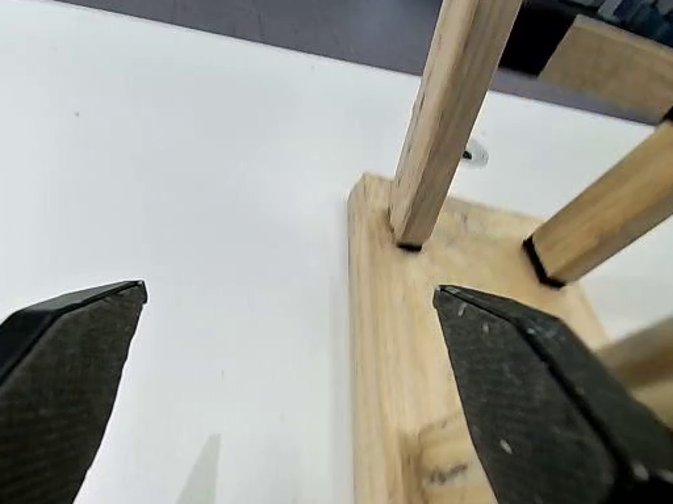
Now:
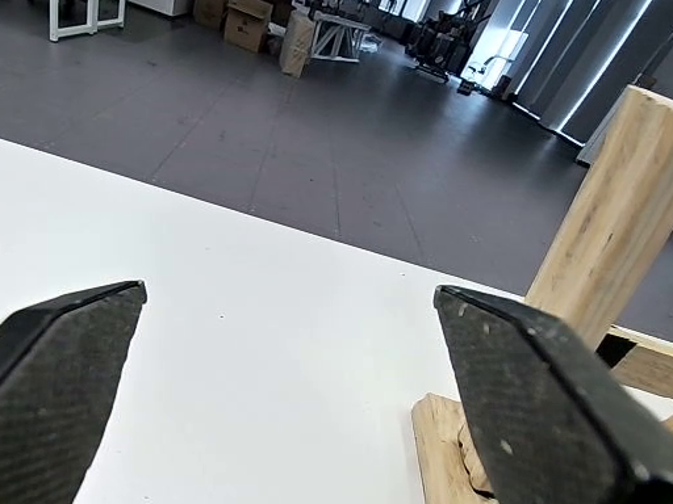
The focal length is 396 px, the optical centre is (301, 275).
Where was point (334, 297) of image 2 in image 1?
[215, 81]
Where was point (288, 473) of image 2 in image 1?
[155, 248]
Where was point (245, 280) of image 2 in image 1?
[90, 66]
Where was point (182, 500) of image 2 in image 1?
[12, 285]
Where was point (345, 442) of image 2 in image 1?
[227, 216]
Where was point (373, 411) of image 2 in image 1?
[263, 186]
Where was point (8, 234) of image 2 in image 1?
out of view
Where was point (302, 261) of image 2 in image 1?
[173, 47]
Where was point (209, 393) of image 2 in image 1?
[44, 181]
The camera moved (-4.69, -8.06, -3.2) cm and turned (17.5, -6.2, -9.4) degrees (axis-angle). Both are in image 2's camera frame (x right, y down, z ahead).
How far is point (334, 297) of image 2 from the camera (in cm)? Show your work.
Match in image 1: (215, 81)
Lens distortion: small
With the camera's turn undone = (215, 81) rotated by (-17.5, 6.2, 9.4) degrees = (285, 210)
Parallax in y = 210 - 297 = -87 px
Pixels from centre = 210 - 275 = -65 px
Depth = (focal length · move down - pixels from centre · move ahead) / parallax = (396 · (-8.06) - (-65) · (-3.2)) / (-87) = (-3191.76 - 208) / (-87) = -3399.76 / (-87) = 39.1 cm
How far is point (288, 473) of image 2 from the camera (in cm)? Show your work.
Match in image 1: (155, 248)
Lens distortion: small
With the camera's turn undone = (155, 248) rotated by (-17.5, 6.2, 9.4) degrees = (196, 349)
Parallax in y = 349 - 473 = -124 px
Pixels from centre = 349 - 275 = 74 px
Depth = (focal length · move down - pixels from centre · move ahead) / parallax = (396 · (-8.06) - 74 · (-3.2)) / (-124) = (-3191.76 - (-236.8)) / (-124) = -2954.96 / (-124) = 23.8 cm
